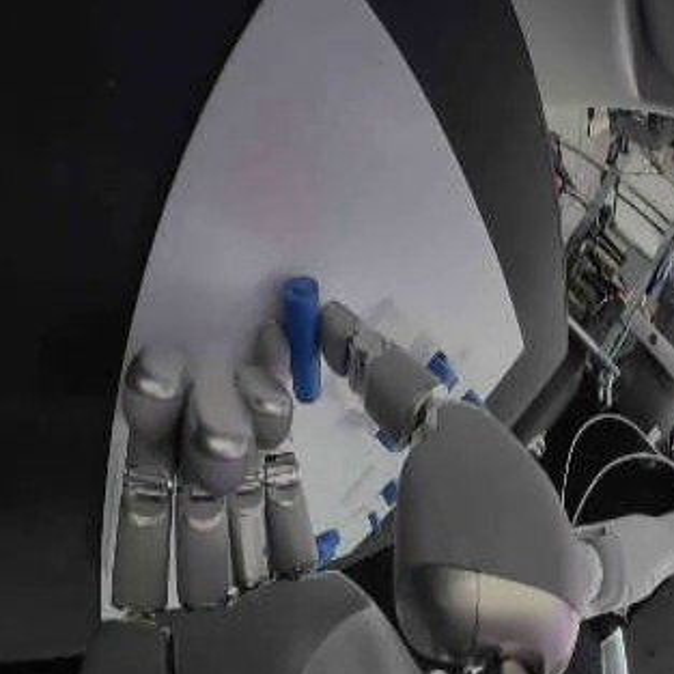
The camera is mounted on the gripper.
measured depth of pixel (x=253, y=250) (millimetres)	103
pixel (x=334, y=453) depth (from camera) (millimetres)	208
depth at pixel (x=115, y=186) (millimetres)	71
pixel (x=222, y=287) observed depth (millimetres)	104
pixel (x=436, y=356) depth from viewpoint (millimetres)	174
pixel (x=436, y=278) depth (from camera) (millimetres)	165
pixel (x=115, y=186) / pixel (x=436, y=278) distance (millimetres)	156
